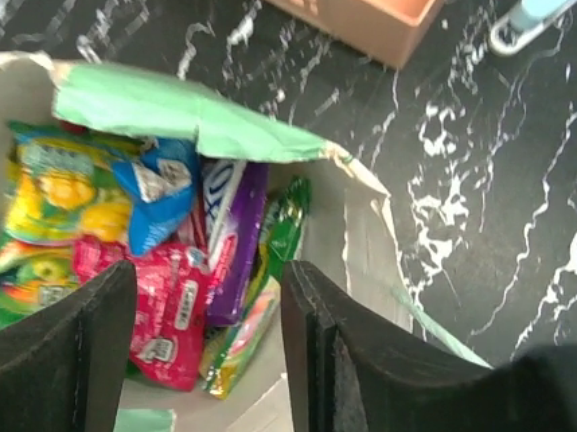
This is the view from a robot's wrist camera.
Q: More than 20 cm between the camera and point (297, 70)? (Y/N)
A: Y
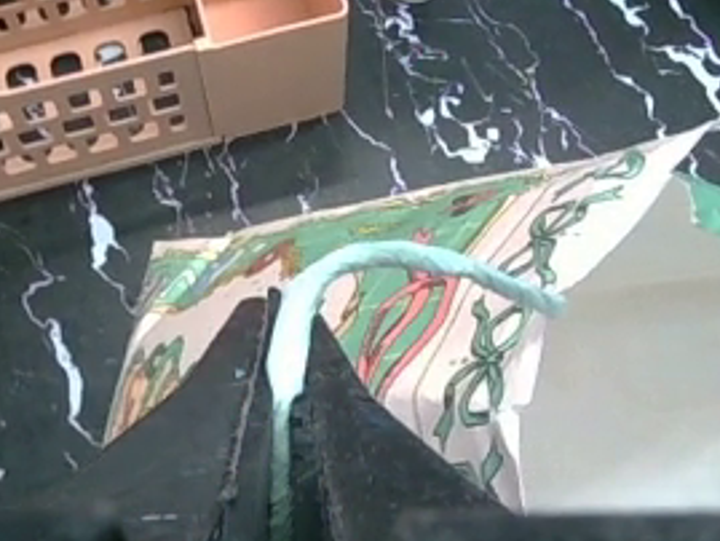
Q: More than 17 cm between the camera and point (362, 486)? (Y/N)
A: N
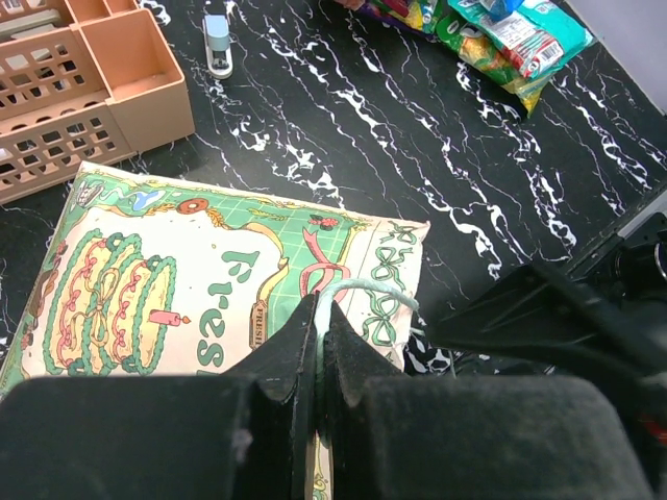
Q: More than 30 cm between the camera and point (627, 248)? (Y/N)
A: Y
